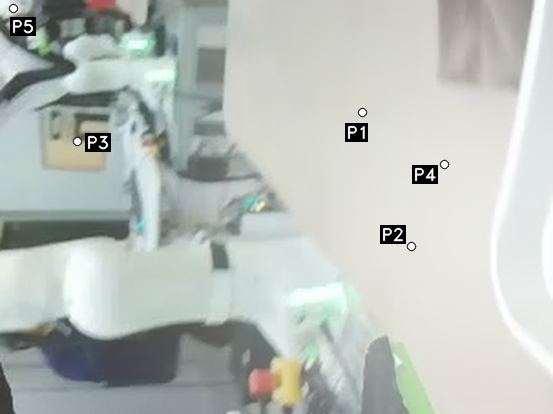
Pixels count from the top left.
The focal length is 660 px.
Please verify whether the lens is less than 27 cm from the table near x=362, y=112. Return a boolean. False
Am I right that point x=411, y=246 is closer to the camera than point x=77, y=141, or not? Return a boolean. True
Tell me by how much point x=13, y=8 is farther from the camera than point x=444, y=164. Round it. 40 cm.
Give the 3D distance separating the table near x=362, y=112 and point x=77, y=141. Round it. 283 cm.
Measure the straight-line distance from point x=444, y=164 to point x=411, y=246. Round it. 7 cm.
